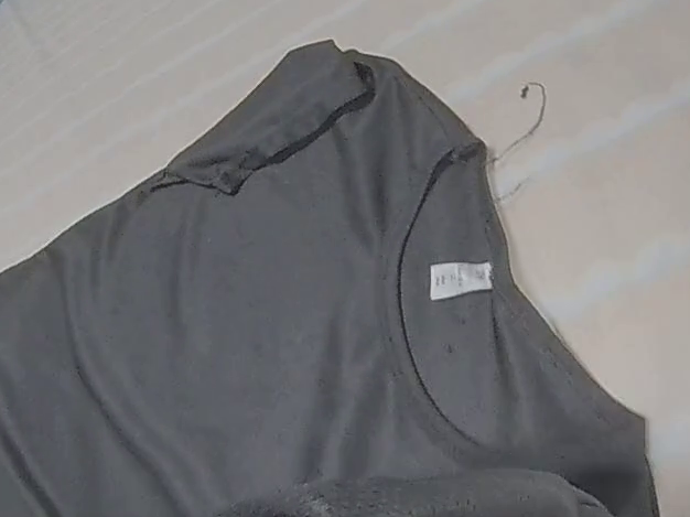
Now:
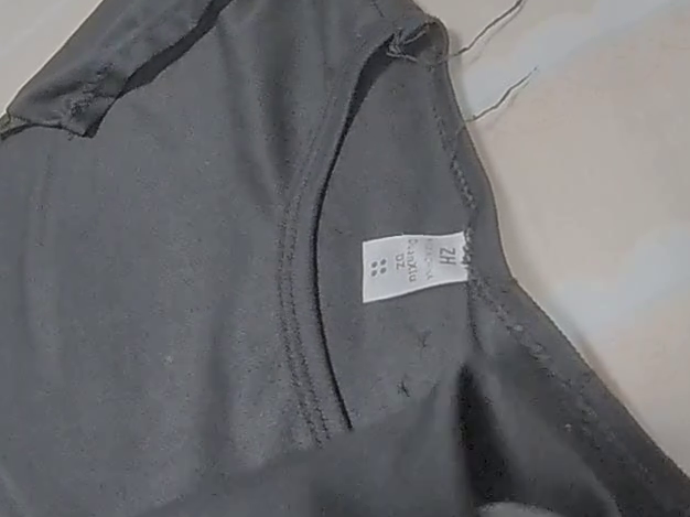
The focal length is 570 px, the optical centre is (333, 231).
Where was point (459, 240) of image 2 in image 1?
[487, 267]
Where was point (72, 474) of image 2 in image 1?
[216, 415]
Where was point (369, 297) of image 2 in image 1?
[433, 297]
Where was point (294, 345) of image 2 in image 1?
[385, 326]
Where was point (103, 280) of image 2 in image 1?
[247, 290]
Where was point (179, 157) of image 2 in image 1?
[306, 213]
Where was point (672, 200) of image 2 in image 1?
[608, 248]
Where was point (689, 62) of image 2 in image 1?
[626, 171]
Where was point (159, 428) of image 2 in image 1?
[289, 380]
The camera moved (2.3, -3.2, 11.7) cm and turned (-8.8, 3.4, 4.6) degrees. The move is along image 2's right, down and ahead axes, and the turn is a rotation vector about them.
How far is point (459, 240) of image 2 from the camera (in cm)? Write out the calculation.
In image 1: (487, 267)
Lens distortion: small
With the camera's turn undone = (487, 267) rotated by (8.8, -3.4, -4.6) degrees = (451, 168)
Disparity in y = 168 - 240 = -72 px
Pixels from centre = 168 - 231 = -63 px
Depth = (focal length * move down - pixels from centre * move ahead) / disparity = (570 * (-3.2) - (-63) * 11.7) / (-72) = (-1824 - (-737.1)) / (-72) = -1086.9 / (-72) = 15.1 cm
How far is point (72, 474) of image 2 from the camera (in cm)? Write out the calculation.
In image 1: (216, 415)
Lens distortion: too large to triangulate
Depth by eye ≈ 19.5 cm
